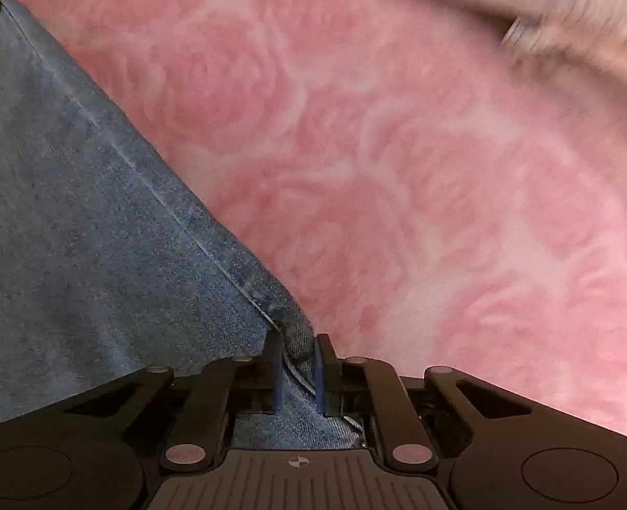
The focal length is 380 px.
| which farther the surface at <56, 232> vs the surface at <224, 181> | The surface at <224, 181>. |
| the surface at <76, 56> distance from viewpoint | 228 mm. |
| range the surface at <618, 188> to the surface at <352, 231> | 367 mm. |
